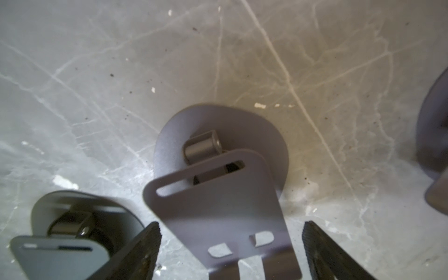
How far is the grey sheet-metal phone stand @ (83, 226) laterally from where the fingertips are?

About 9 cm left.

